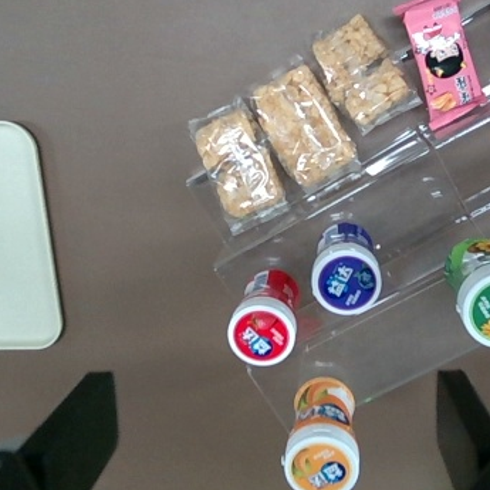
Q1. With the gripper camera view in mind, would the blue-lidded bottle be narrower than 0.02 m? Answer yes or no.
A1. No

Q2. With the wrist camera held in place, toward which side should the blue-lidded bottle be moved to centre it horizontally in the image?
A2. Left

